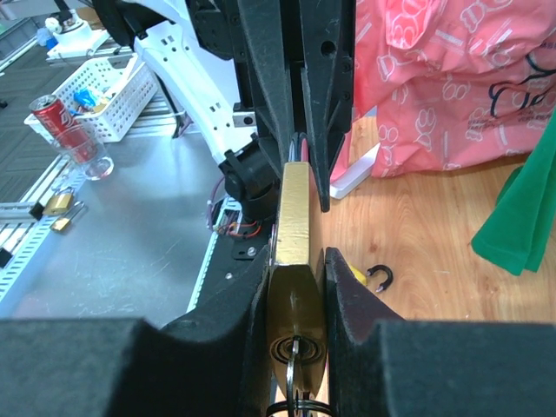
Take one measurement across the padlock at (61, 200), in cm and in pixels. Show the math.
Physical size ~ 6.6 cm
Edges: (48, 214), (73, 189)
Size in pixels = sqrt((73 - 48)**2 + (214 - 189)**2) = 35 px
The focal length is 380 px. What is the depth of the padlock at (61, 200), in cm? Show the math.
Depth = focal length * physical size / size in pixels = 380 * 6.6 / 35 = 71.7 cm
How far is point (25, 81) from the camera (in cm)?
334.3
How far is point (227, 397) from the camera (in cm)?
6.0
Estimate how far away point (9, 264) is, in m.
0.661
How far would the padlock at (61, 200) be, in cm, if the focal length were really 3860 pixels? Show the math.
Depth = focal length * physical size / size in pixels = 3860 * 6.6 / 35 = 727.9 cm
